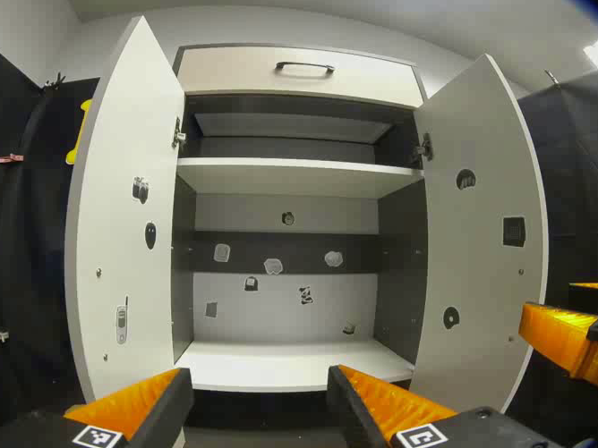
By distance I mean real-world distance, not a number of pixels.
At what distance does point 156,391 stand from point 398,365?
54.9 centimetres

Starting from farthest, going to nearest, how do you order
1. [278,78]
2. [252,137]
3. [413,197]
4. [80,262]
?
[252,137] → [413,197] → [278,78] → [80,262]

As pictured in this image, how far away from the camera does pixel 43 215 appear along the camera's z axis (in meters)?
0.685

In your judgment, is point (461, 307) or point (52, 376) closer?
point (461, 307)

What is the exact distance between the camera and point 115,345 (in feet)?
0.801

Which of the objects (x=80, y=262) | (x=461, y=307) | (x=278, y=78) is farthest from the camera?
(x=278, y=78)

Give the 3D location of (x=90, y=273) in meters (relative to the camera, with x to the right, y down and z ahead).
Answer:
(-0.195, 0.052, 0.215)

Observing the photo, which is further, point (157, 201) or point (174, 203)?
point (174, 203)

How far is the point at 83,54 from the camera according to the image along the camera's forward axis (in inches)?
31.59

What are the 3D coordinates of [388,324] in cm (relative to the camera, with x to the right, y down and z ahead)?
(22.7, 27.5, 64.6)

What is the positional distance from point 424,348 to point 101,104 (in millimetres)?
632

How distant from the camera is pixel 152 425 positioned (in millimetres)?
74

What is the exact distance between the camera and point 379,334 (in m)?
0.685

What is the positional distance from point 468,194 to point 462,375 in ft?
1.037

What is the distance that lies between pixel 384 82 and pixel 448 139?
0.210m

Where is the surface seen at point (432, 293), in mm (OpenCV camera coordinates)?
(247, 139, 467)

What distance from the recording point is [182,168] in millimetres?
505

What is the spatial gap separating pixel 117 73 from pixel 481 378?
633 millimetres

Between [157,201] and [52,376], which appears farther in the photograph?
[52,376]

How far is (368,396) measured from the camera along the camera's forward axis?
0.349 ft

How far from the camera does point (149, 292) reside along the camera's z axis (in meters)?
0.356

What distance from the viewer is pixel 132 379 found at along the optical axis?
264 mm

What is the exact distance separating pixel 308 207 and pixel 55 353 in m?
1.042
